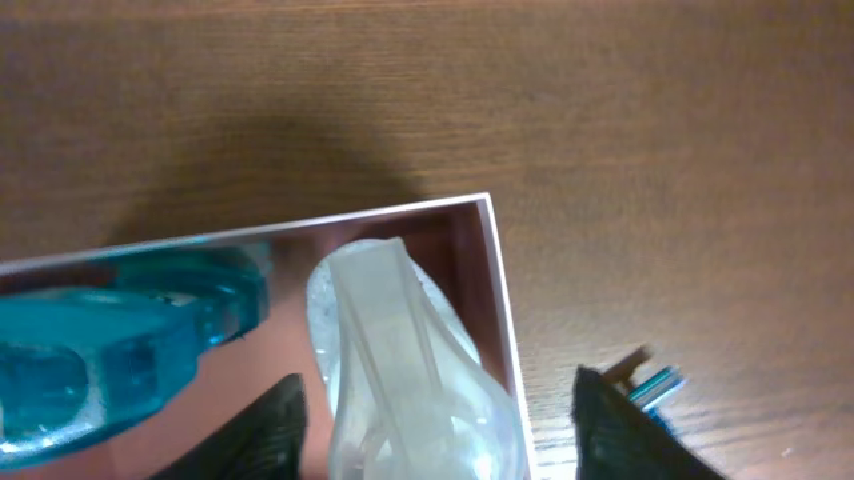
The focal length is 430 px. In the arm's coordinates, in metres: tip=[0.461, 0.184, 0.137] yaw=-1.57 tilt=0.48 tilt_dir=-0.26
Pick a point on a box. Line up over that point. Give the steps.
Box: pixel (446, 231)
Where the gripper would land: (390, 310)
Gap right in the image ~ 0.031 m
Gap up in the image ~ 0.043 m
Image right, in the arm's axes = (cos(yaw), sin(yaw)) = (cos(-1.57), sin(-1.57)) = (0.001, -1.000)
Image up, in the arm's axes = (-sin(yaw), cos(yaw)) = (1.000, 0.001)
Move = gap right * image right + gap up * image up = 0.031 * (0.001, -1.000) + 0.043 * (1.000, 0.001) = (0.043, -0.031) m
Goal = tip + move = (0.461, 0.184) + (0.043, -0.031) = (0.504, 0.153) m
Distance to move = sqrt(0.043**2 + (-0.031)**2) = 0.053 m
Lined up to begin with (within 0.02 m)? 0.053 >= 0.02, so no
